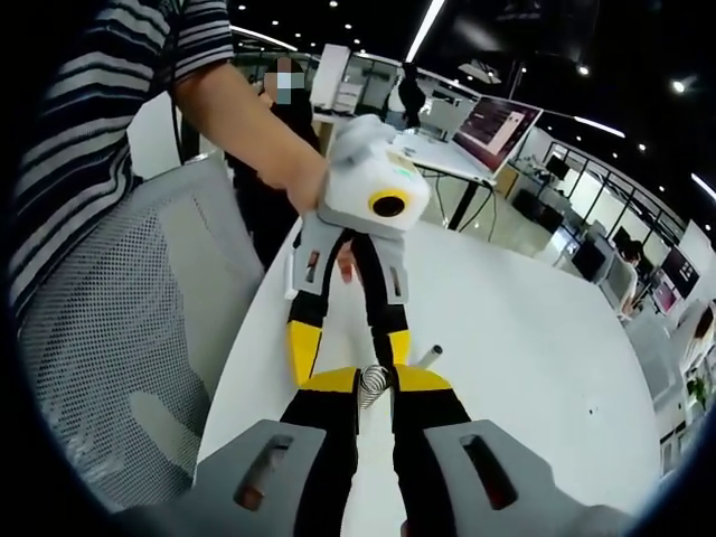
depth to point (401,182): 5.8 inches
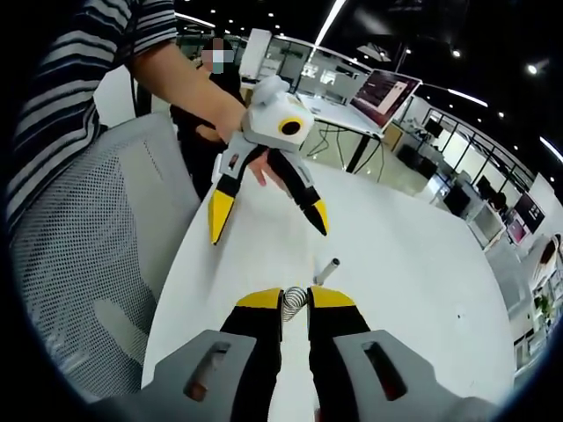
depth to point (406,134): 145.5 inches
